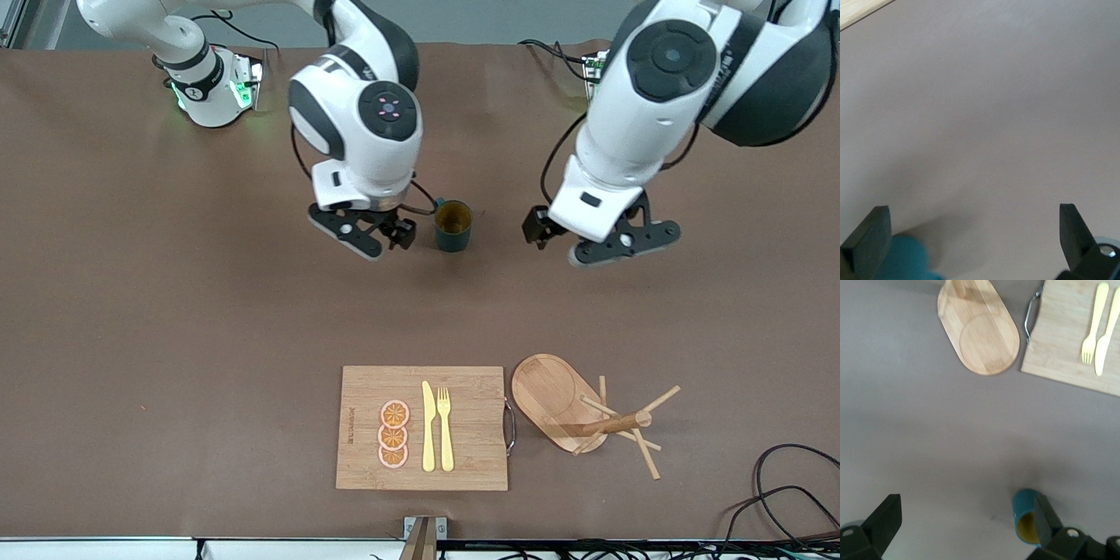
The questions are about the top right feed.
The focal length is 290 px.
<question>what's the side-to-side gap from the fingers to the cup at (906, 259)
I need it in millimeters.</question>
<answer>I'd say 95 mm left.</answer>
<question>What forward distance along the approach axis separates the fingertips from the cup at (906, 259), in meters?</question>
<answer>0.170 m ahead.</answer>
